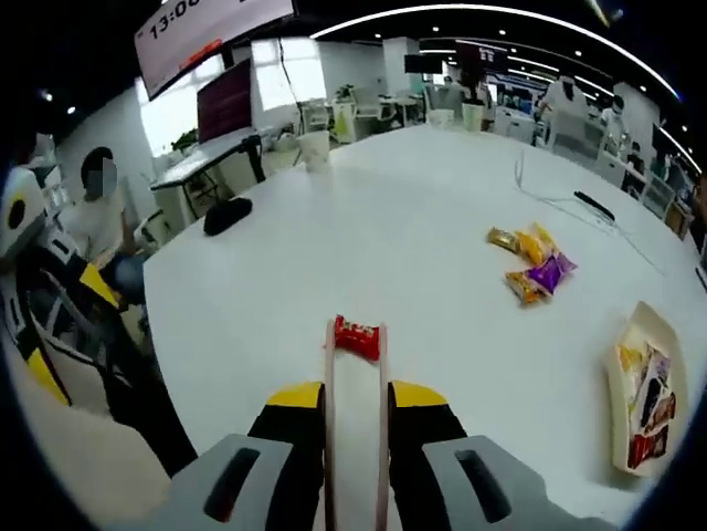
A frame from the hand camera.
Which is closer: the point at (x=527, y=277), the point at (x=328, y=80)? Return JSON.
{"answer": "point at (x=527, y=277)"}
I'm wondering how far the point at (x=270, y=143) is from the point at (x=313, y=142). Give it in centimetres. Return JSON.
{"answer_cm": 433.5}
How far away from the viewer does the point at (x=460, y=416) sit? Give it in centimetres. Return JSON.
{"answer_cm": 12.8}
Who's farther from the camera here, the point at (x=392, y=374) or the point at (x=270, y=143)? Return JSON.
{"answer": "point at (x=270, y=143)"}
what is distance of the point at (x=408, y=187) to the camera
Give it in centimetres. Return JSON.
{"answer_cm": 36.9}
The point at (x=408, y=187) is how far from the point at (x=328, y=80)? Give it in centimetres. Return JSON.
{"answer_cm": 551.8}
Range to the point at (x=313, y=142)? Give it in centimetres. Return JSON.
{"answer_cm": 43.2}
